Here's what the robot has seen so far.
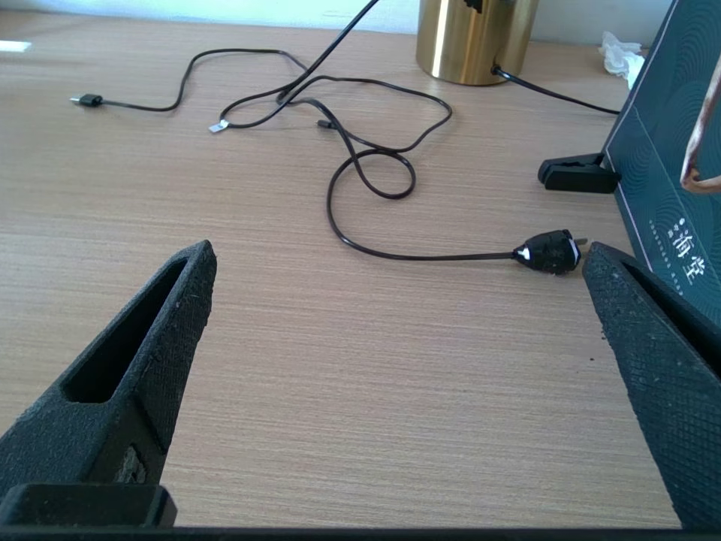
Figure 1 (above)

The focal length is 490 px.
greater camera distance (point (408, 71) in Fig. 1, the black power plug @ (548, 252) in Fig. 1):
Point (408, 71) in Fig. 1
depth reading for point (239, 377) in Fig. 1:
11 inches
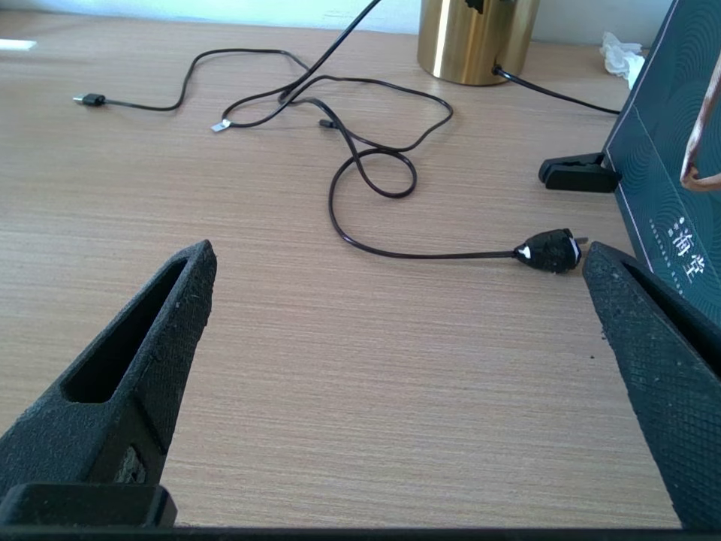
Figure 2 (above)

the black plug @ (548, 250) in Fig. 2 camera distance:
13 inches
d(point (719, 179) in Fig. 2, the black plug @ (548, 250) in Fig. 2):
5 inches
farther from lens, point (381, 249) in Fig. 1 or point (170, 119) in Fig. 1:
Point (170, 119) in Fig. 1
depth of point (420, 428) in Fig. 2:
11 inches
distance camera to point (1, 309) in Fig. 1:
12 inches
